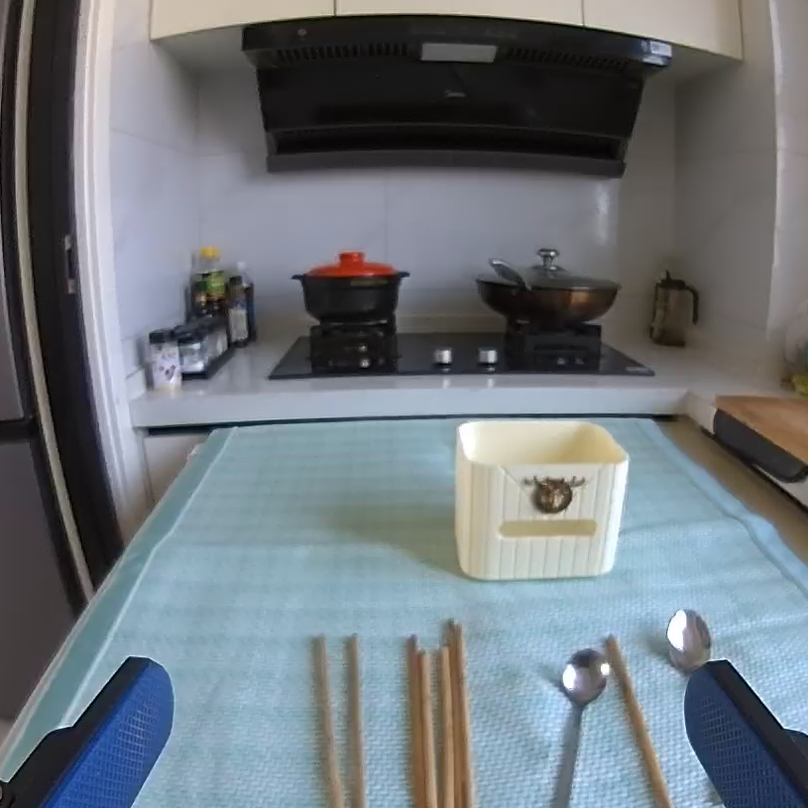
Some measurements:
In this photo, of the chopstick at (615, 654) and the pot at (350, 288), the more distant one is the pot.
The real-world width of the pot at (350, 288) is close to 20.0cm.
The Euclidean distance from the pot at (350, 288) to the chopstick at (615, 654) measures 93.9cm.
